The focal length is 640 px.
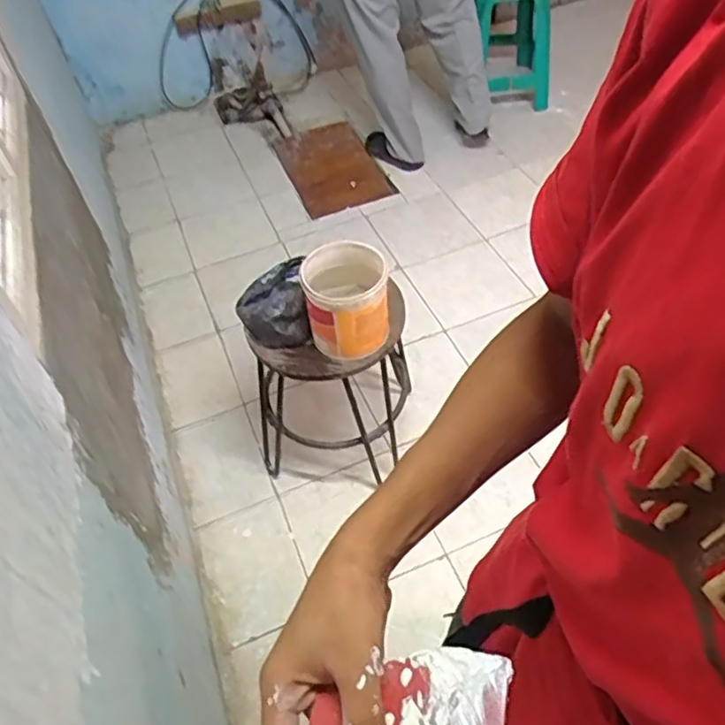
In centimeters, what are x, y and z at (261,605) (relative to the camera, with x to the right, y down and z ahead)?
(-20.7, 49.6, 130.9)

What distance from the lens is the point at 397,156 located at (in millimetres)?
2481

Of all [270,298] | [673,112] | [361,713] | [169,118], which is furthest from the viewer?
[169,118]

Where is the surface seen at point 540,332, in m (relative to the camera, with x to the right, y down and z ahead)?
(0.128, -0.021, 0.462)

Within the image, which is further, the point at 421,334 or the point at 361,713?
the point at 421,334

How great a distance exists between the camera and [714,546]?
9.12 inches

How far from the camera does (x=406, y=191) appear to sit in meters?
2.324

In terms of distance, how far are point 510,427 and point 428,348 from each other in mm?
1356

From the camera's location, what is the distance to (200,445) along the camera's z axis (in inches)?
64.83

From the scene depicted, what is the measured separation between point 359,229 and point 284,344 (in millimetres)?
1057

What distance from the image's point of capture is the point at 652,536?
0.851 ft

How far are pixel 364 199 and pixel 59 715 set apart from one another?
1.984m

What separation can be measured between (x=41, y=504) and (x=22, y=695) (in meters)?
0.229

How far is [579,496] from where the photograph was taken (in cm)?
33.7

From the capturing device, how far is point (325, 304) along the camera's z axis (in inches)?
43.85

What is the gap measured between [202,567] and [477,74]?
6.495ft

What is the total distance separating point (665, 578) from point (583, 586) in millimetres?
68

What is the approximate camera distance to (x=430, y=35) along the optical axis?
2.210 meters

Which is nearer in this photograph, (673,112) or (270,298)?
(673,112)

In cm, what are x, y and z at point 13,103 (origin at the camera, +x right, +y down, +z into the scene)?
(-71.3, -53.1, 130.9)

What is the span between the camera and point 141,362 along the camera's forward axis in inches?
70.98

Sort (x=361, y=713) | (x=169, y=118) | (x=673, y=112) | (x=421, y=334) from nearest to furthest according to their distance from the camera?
(x=673, y=112) < (x=361, y=713) < (x=421, y=334) < (x=169, y=118)

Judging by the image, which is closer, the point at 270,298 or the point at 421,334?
the point at 270,298
